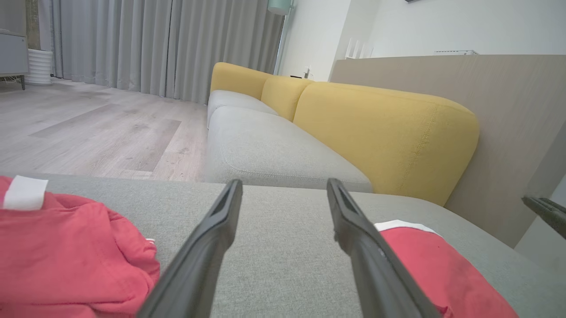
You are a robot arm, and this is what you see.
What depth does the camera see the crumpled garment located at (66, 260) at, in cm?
approximately 16.7 centimetres

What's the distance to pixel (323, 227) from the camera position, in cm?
approximately 34.1 centimetres

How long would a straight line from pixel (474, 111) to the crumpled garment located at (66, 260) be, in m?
approximately 1.170 metres

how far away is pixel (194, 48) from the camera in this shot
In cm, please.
approximately 298.8 centimetres

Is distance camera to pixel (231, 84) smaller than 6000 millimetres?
yes

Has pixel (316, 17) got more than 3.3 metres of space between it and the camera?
no

